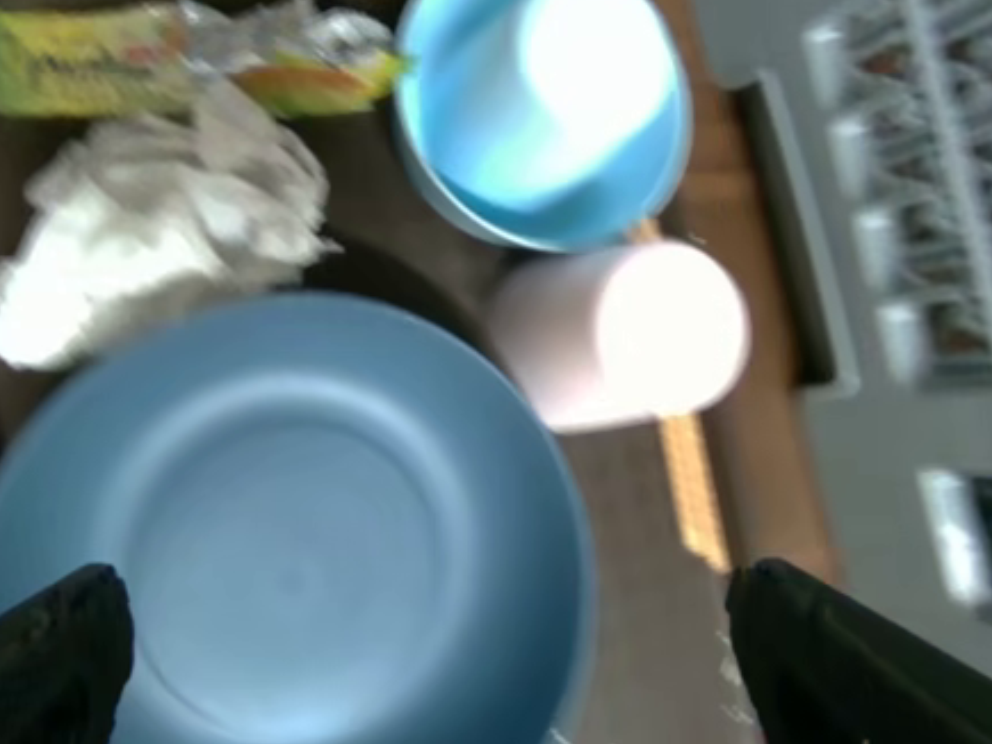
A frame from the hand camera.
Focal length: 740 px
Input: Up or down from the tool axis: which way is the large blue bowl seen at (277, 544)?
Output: In the gripper frame, the vertical direction toward the large blue bowl seen at (277, 544) is down.
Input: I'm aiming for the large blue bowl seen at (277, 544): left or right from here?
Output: The large blue bowl is positioned to the gripper's left.
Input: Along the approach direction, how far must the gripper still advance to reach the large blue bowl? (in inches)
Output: Along the tool axis, the large blue bowl sits beyond the tool tip by 5.8 in.
